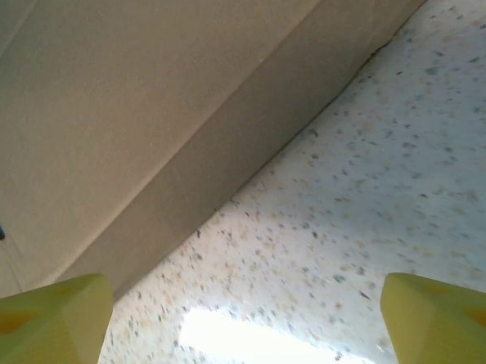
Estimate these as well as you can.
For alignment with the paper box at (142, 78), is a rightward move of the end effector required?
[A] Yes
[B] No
[B]
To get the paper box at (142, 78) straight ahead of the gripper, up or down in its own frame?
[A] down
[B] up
[B]
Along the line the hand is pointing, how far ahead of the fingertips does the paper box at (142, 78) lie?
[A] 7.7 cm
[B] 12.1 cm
[B]
